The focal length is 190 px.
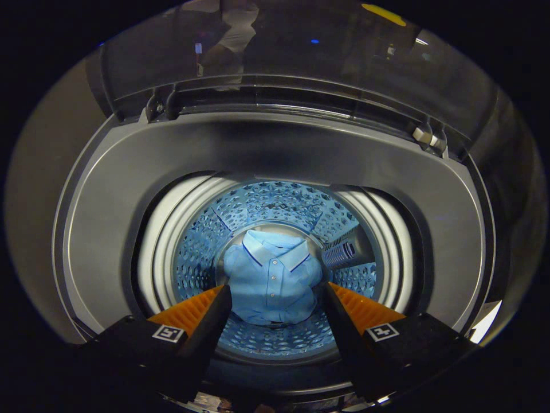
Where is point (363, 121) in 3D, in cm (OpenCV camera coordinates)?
(7.5, -8.4, 13.3)

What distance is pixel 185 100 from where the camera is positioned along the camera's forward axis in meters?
0.125

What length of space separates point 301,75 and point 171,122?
0.109 metres

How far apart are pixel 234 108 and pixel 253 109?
1.6 cm

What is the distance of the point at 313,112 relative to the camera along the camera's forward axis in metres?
0.132

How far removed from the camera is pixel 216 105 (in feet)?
0.429

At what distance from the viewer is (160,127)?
0.393ft

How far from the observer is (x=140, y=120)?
0.119 metres

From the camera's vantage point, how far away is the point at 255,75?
108 mm

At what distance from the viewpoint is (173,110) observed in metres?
0.122

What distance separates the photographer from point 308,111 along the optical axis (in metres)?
0.132

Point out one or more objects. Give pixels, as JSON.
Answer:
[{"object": "perforated metal drum", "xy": [205, 252]}, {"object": "folded collar", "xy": [258, 249]}, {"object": "white ring", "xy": [160, 241]}, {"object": "ribbed grey insert", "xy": [338, 253]}, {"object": "broad grey plastic top deck", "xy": [274, 145]}]

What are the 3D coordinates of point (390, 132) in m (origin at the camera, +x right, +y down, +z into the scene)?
(0.102, -0.078, 0.132)
